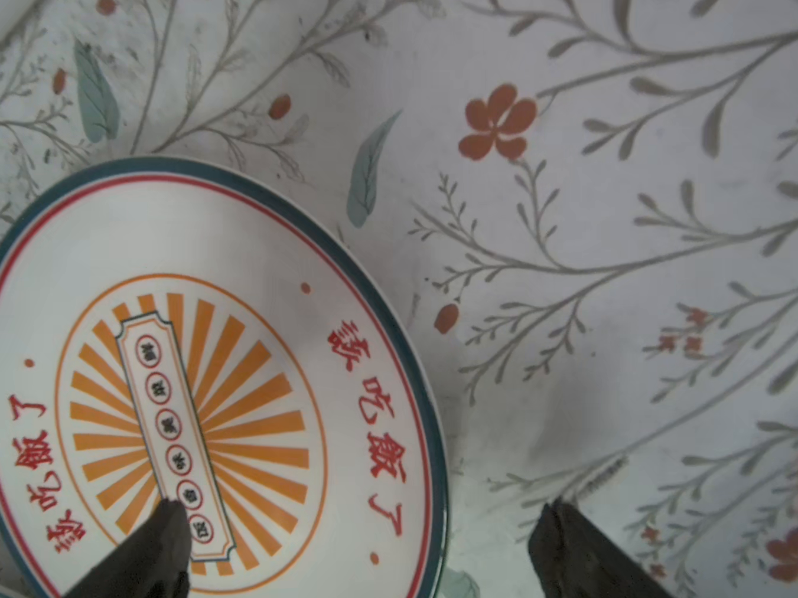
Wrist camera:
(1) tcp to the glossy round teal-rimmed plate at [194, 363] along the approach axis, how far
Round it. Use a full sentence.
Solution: The remaining forward travel before the fingers are even with the glossy round teal-rimmed plate at [194, 363] is 5 cm.
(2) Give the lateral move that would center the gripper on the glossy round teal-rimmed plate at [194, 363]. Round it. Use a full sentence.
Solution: The sideways correction needed to align the end effector with the glossy round teal-rimmed plate at [194, 363] is 6 cm left.
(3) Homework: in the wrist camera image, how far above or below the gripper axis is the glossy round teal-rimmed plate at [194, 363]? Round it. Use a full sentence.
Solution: According to the wrist camera, the glossy round teal-rimmed plate at [194, 363] sits relative to the claw's center line at 1 cm up.
